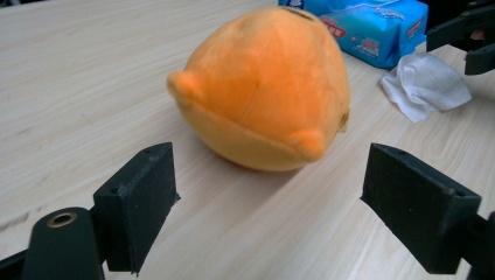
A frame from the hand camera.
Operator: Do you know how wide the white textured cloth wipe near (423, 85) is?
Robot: Around 0.079 m.
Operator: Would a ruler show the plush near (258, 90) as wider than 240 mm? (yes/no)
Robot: No.
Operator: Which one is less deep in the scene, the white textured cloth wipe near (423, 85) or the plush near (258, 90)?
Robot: The plush.
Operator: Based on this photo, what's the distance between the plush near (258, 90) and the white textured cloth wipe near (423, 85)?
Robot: Around 0.260 m.
